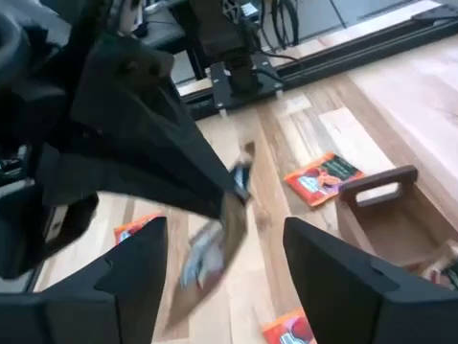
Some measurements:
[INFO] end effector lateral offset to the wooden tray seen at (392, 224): Right 184 mm.
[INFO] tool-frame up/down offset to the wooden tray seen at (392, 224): Down 98 mm.
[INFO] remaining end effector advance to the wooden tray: 174 mm.
